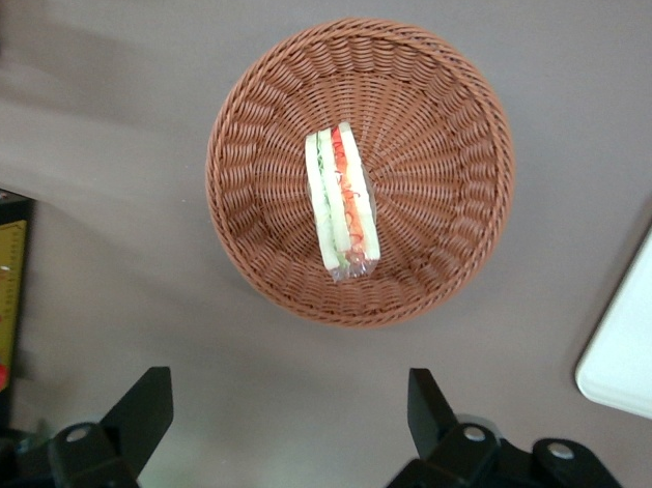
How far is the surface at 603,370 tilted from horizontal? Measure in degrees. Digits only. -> 0
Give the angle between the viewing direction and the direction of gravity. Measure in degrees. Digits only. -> 15
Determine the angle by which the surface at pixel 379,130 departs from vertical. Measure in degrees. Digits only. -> 74
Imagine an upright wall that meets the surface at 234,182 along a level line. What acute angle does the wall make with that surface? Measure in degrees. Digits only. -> 29
